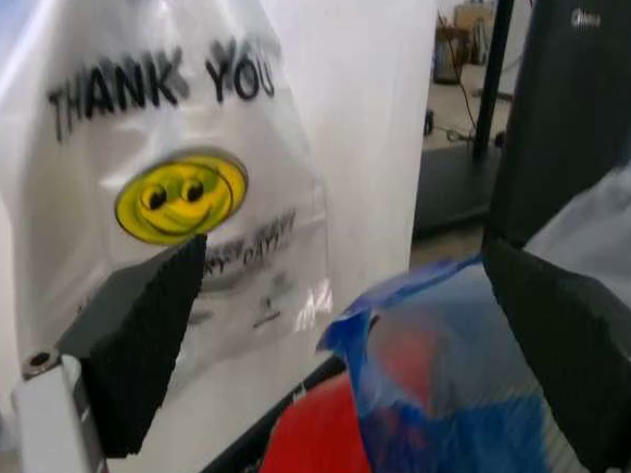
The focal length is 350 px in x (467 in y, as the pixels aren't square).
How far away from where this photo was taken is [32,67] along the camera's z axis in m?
0.221

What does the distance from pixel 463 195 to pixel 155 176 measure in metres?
1.024

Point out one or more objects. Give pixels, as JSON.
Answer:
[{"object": "bag", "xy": [446, 352]}]

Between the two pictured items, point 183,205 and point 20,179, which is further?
point 183,205

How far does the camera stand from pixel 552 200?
69.8cm

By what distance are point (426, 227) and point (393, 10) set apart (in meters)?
0.560

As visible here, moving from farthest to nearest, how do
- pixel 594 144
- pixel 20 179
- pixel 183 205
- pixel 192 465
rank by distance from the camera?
pixel 594 144 > pixel 192 465 > pixel 183 205 > pixel 20 179

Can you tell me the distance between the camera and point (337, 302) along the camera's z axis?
62.0 centimetres

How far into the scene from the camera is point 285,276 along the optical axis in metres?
0.436

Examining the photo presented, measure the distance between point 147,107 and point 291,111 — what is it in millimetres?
148

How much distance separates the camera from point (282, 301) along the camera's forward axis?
1.452 ft

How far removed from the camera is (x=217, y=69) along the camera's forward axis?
32.3 cm

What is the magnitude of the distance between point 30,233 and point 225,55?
0.186 metres

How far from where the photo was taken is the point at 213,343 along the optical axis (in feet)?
1.353

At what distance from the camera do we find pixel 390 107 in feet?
1.944

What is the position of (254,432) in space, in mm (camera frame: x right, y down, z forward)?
(-94, 227, 540)

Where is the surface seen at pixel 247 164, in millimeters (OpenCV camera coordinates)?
(-69, -54, 357)

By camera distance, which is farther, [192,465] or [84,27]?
[192,465]
